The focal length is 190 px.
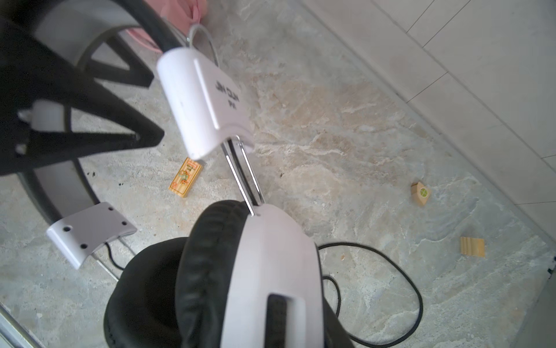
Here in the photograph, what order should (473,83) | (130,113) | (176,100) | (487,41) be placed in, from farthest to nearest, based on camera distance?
(473,83)
(487,41)
(130,113)
(176,100)

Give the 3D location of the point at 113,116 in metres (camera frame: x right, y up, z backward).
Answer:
(-0.088, 0.038, -0.111)

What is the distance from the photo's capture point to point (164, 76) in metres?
0.07

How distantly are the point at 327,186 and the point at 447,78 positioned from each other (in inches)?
11.02

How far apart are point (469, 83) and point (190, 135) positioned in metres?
0.48

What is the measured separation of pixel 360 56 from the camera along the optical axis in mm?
426

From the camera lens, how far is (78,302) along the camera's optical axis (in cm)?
30.4

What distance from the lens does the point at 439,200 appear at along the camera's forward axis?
386 millimetres

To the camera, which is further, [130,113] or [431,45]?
[431,45]

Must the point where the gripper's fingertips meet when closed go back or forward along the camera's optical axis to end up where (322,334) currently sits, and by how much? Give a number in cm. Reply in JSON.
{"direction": "back", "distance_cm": 2.6}

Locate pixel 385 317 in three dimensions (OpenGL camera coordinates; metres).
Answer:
(0.208, -0.215, -0.345)

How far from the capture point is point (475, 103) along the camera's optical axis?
351mm

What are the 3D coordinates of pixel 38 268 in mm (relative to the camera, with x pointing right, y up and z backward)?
(-359, -117, -305)

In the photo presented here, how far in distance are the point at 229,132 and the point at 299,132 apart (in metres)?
0.32

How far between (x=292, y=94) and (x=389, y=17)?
0.678 ft

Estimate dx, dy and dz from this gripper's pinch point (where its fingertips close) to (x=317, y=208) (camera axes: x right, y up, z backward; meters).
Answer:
(0.092, 0.013, -0.265)

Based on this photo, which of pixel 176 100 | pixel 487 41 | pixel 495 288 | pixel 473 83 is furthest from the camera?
pixel 495 288

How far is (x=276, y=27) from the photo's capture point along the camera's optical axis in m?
0.40

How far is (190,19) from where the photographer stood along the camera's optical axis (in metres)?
0.33

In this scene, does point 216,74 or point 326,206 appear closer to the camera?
point 216,74

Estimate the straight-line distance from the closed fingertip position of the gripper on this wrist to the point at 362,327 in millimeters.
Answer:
345

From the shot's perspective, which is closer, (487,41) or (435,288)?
(487,41)

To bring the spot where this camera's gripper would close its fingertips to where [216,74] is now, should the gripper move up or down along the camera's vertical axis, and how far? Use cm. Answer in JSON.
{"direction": "up", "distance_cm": 9.5}

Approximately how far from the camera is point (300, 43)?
0.40 m

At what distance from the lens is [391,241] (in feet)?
1.20

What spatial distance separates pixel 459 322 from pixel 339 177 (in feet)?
1.08

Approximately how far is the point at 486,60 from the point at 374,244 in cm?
32.2
